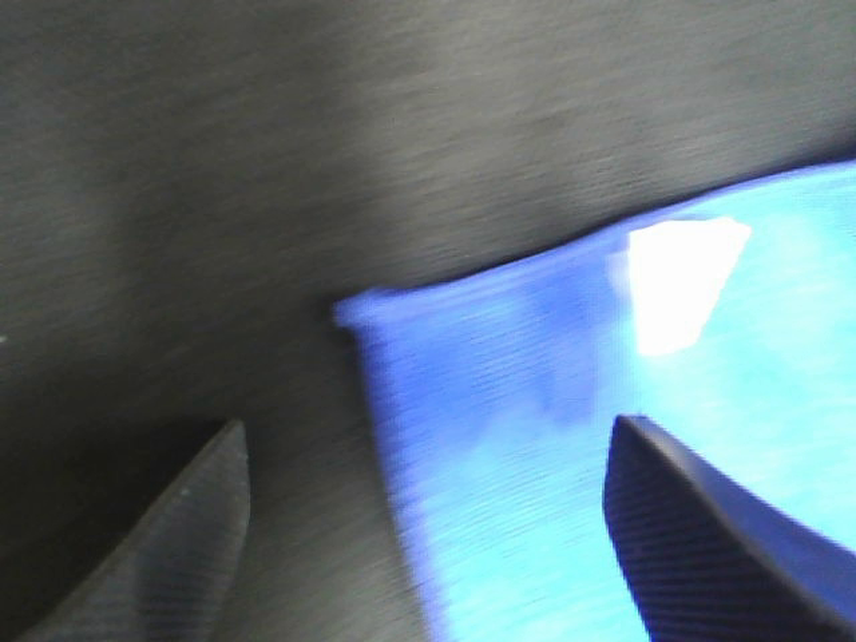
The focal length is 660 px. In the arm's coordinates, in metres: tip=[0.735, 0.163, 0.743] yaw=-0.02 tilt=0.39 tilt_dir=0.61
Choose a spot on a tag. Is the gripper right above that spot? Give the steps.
Tag: at (682, 281)
Going straight down, the gripper lands at: (407, 444)
Gap right in the picture ≈ 0.064 m
Gap up in the picture ≈ 0.031 m
Picture right, in the arm's axes = (cos(yaw), sin(yaw)) = (cos(-0.02), sin(-0.02)) = (1.000, -0.020)
Picture up, in the arm's axes = (-sin(yaw), cos(yaw)) = (0.020, 1.000)
Move = gap right × picture right + gap up × picture up = 0.064 × (1.000, -0.020) + 0.031 × (0.020, 1.000) = (0.065, 0.030) m
Goal = tip + move = (0.735, 0.163) + (0.065, 0.030) = (0.800, 0.193) m
Distance to move = √(0.065² + 0.030²) = 0.072 m
Lined up (within 0.02 m)? 0.072 ≥ 0.02, so no
